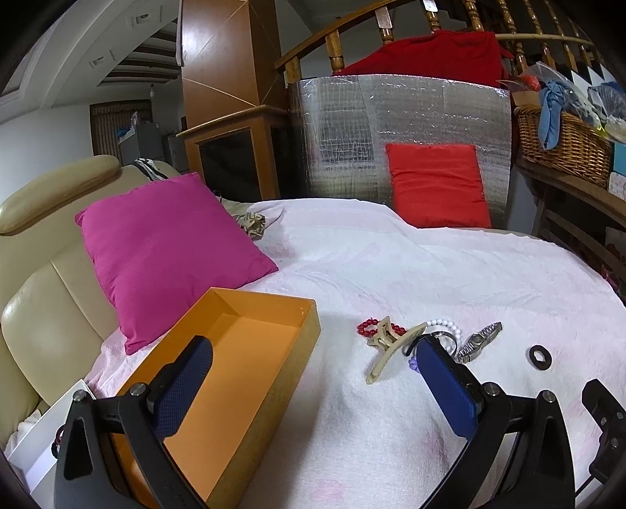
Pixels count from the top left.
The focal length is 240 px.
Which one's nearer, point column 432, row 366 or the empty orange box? Should be point column 432, row 366.
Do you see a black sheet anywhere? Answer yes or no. no
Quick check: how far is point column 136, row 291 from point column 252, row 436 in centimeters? It's about 33.2 centimetres.
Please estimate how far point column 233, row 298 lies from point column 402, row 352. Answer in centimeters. About 28.0 centimetres.
